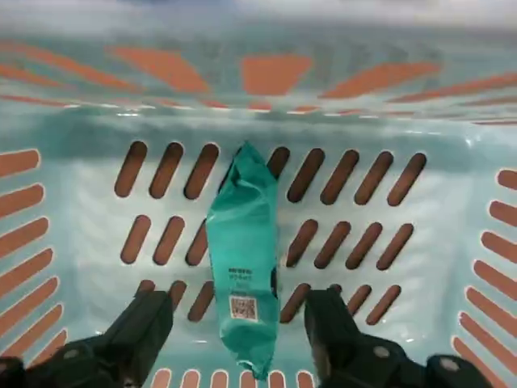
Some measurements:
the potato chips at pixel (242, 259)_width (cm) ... 3.5
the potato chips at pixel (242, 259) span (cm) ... 12.8
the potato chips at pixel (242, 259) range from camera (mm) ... 163
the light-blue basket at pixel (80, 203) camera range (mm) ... 198
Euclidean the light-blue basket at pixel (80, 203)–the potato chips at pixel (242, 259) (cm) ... 11.5
